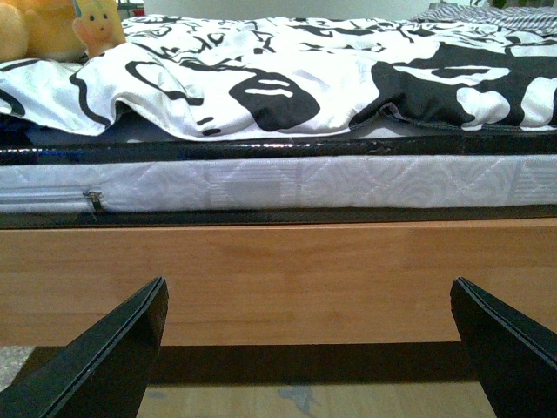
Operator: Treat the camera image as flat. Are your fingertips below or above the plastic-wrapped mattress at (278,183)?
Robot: Below
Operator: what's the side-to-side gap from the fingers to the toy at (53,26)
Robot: Left by 23.4 centimetres
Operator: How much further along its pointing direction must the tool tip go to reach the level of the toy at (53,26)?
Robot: 31.4 centimetres
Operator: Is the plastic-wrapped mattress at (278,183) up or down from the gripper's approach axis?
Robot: Down
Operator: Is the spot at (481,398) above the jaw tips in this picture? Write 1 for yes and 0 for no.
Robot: 0
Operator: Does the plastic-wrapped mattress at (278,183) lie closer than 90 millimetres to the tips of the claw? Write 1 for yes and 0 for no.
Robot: 0
